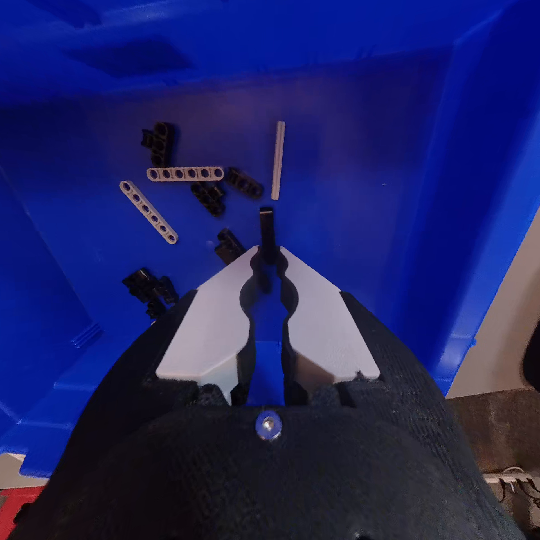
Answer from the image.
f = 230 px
- Seen from the camera, which is farther off, the spot at pixel (191, 405) or the spot at pixel (22, 285)?
- The spot at pixel (22, 285).
- How far away does the spot at pixel (375, 297) sit from the point where this was shot?
- Roughly 16.4 cm.
- What's the additional depth of the spot at pixel (509, 425) compared with the spot at pixel (286, 443)?
- Roughly 124.0 cm.
- How far is the spot at pixel (468, 431) from me, looking through this camera?
- Roughly 134.2 cm.
- How much is the distance from the spot at pixel (22, 285) to the spot at pixel (468, 431)?
- Roughly 203.0 cm.
- What depth would a depth sensor at the camera report for the spot at pixel (44, 283)?
- Roughly 17.1 cm.
